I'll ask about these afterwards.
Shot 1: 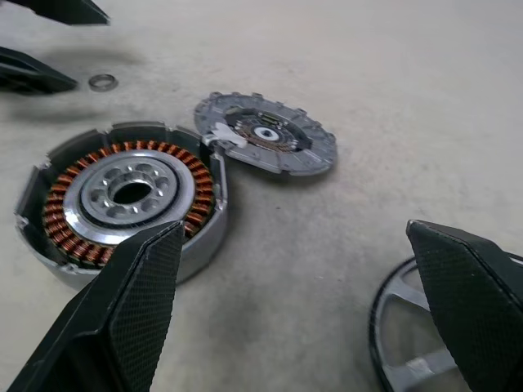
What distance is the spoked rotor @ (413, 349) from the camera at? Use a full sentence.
From the lens, the spoked rotor @ (413, 349) is about 5 in away.
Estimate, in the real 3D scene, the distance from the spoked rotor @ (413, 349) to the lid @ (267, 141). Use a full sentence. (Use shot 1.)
The distance separating the spoked rotor @ (413, 349) and the lid @ (267, 141) is roughly 5 in.
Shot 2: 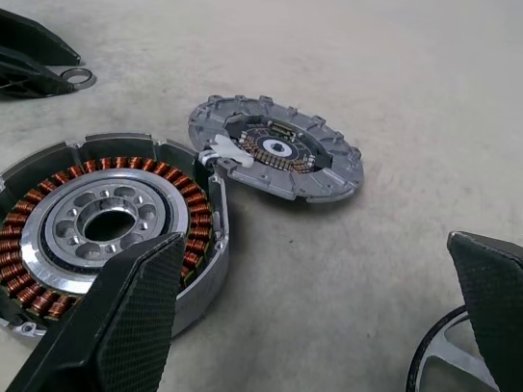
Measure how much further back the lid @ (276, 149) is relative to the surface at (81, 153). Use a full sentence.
Relative to the camera, the lid @ (276, 149) is deeper than the surface at (81, 153) by 1 in.
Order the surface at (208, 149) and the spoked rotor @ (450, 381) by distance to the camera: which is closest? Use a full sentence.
Weighing the surface at (208, 149) against the spoked rotor @ (450, 381) for camera distance, the nearer is the spoked rotor @ (450, 381).
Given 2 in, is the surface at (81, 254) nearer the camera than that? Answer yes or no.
no
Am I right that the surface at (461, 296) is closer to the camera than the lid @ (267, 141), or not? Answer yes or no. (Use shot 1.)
yes
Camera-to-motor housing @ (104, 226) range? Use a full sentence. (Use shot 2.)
Relative to the camera, the motor housing @ (104, 226) sits at a depth of 6 in.
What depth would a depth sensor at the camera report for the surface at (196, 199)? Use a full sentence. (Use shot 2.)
Relative to the camera, the surface at (196, 199) sits at a depth of 6 in.
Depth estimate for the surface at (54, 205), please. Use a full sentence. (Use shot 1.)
The surface at (54, 205) appears at a camera distance of 6 in.
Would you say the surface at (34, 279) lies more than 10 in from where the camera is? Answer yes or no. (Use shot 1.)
no
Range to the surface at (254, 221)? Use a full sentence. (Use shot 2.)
The camera depth at the surface at (254, 221) is 7 in.
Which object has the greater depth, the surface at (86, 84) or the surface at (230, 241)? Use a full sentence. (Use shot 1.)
Comparing the surface at (86, 84) with the surface at (230, 241), the object at greater depth is the surface at (86, 84).
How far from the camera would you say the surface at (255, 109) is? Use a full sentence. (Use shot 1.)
The camera depth at the surface at (255, 109) is 8 in.
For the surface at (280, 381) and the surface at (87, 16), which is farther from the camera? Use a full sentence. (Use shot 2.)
Comparing the surface at (87, 16) and the surface at (280, 381), the more distant object is the surface at (87, 16).
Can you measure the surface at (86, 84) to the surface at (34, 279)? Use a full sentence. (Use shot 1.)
The Euclidean distance from the surface at (86, 84) to the surface at (34, 279) measures 6 in.
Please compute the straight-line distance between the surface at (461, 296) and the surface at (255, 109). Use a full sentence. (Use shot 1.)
The surface at (461, 296) and the surface at (255, 109) sit about 6 in from each other.
